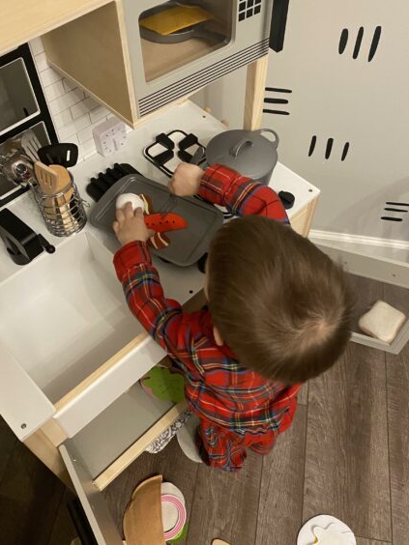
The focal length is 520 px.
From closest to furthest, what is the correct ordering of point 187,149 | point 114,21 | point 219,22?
point 114,21 → point 219,22 → point 187,149

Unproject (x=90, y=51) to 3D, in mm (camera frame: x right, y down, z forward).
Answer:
(-202, -392, 904)

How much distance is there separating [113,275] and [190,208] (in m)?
0.23

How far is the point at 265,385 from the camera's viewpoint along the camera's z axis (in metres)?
0.97

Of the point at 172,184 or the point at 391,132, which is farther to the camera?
the point at 391,132

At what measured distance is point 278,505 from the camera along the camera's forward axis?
1562mm

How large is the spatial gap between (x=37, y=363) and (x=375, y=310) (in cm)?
112

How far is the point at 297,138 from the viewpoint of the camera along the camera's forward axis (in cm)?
164

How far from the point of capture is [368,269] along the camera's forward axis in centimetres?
153

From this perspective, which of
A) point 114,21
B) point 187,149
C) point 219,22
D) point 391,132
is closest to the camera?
point 114,21

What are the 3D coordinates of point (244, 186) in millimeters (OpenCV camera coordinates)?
(81, -174, 1047)

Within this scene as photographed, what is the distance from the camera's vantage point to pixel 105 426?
139 cm

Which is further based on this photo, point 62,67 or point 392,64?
point 392,64

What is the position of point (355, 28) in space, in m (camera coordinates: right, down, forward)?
(0.38, -0.62, 1.29)

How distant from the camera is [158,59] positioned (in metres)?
0.96

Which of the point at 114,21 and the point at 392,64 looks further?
the point at 392,64

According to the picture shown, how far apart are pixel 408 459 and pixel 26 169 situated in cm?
141

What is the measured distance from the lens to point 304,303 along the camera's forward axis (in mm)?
756

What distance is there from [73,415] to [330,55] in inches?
43.1

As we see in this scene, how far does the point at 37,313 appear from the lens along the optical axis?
116 centimetres

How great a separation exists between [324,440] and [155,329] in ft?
3.09

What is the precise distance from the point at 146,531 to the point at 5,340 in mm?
730

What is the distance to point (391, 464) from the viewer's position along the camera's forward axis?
163 cm
